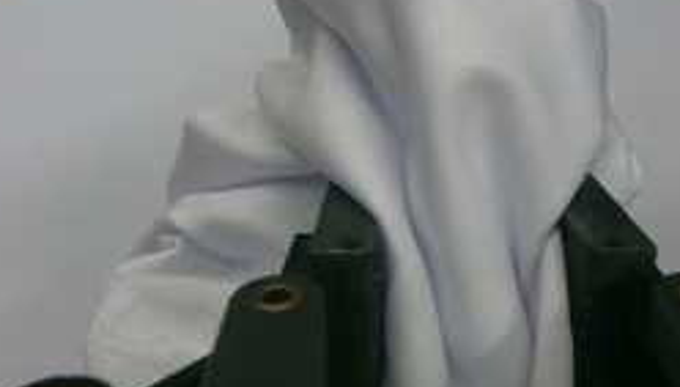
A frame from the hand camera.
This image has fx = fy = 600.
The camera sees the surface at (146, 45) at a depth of 33 cm.
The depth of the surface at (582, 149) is 9 cm.
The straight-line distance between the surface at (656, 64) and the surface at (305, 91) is 33 cm.
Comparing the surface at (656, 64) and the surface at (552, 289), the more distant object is the surface at (656, 64).
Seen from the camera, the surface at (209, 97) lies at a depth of 31 cm.
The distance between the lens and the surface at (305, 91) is 10 cm.
